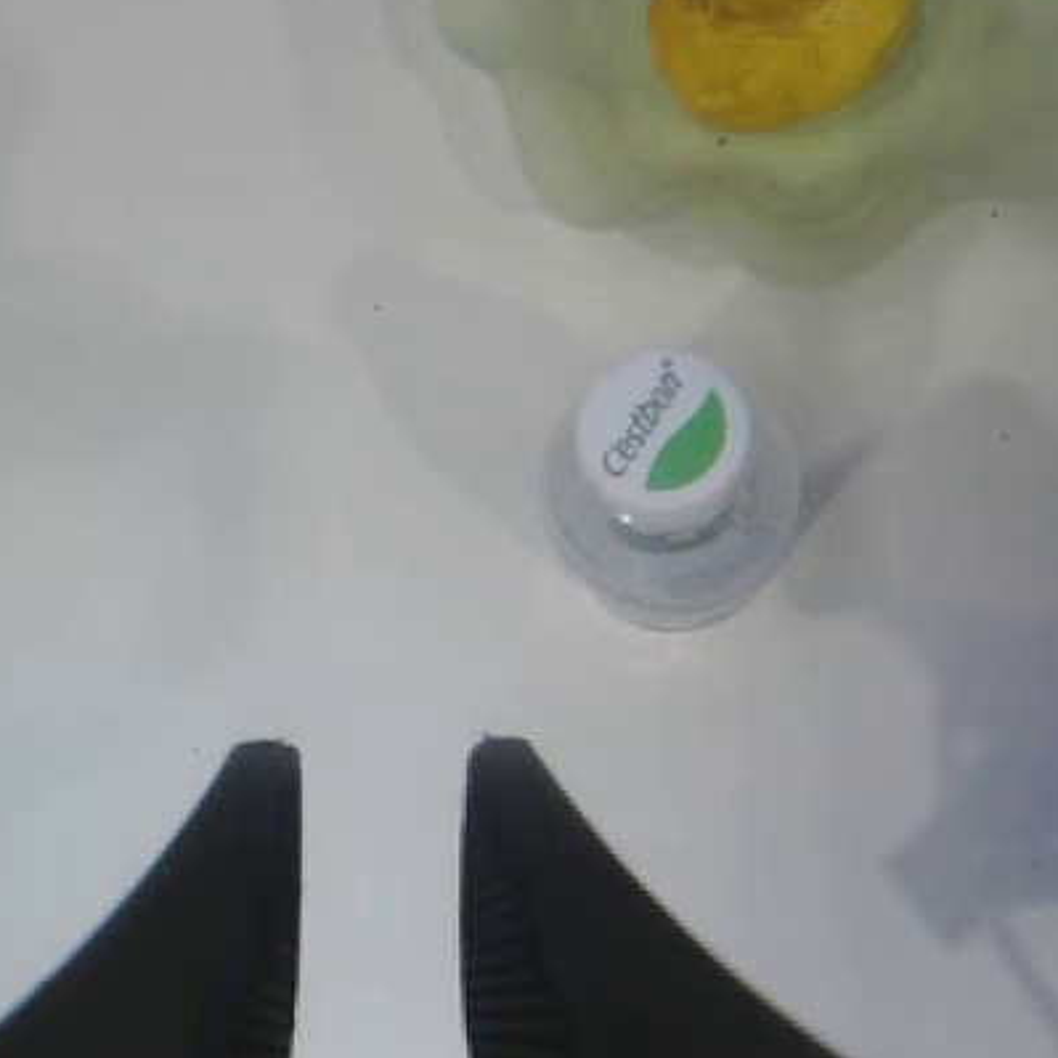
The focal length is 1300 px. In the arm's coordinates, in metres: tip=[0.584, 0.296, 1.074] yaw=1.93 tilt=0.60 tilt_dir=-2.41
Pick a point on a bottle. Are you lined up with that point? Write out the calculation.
Bottle: pixel (666, 475)
Spot straight below the gripper: (598, 765)
Error right in the picture ≈ 0.026 m
Error up in the picture ≈ 0.056 m
Picture right, in the arm's axes = (cos(yaw), sin(yaw)) = (cos(1.93), sin(1.93)) = (-0.352, 0.936)
Picture up, in the arm's axes = (-sin(yaw), cos(yaw)) = (-0.936, -0.352)
Move = error right * picture right + error up * picture up = 0.026 * (-0.352, 0.936) + 0.056 * (-0.936, -0.352) = (-0.062, 0.005) m
New position = tip + move = (0.584, 0.296) + (-0.062, 0.005) = (0.522, 0.301) m
Length of the move = sqrt((-0.062)^2 + 0.005^2) = 0.062 m
Lined up (within 0.02 m)? 0.062 >= 0.02, so no
